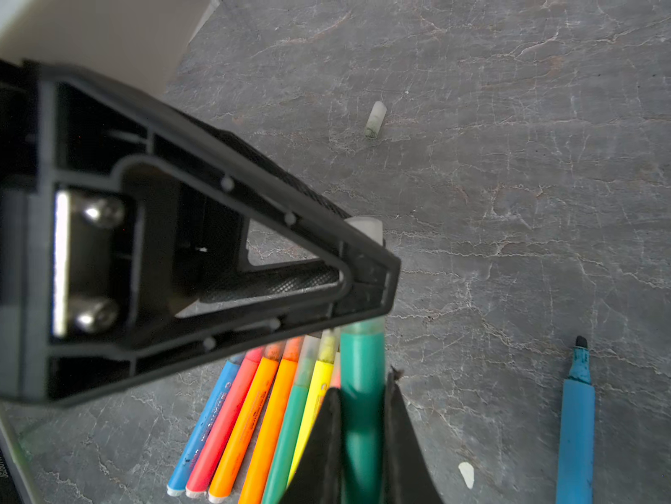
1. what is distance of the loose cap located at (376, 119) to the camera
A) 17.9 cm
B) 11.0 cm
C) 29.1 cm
C
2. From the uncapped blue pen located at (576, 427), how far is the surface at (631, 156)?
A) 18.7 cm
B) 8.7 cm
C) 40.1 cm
A
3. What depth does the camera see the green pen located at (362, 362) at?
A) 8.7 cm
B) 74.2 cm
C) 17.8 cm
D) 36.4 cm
A
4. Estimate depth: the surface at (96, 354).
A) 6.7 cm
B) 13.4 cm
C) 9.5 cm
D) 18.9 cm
A
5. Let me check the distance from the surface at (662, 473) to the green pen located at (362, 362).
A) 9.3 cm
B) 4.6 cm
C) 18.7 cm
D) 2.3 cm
C
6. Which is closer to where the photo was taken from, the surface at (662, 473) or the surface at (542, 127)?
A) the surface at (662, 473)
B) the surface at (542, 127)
A
